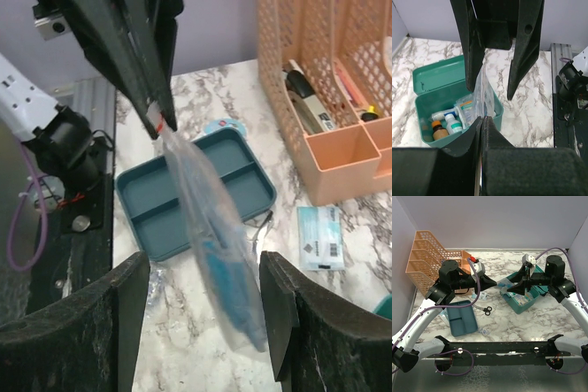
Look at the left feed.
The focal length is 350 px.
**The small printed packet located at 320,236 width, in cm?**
5.8

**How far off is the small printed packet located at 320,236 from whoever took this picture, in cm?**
49.4

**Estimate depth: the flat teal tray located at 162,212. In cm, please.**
54.2

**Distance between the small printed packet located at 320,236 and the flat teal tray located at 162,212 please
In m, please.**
0.240

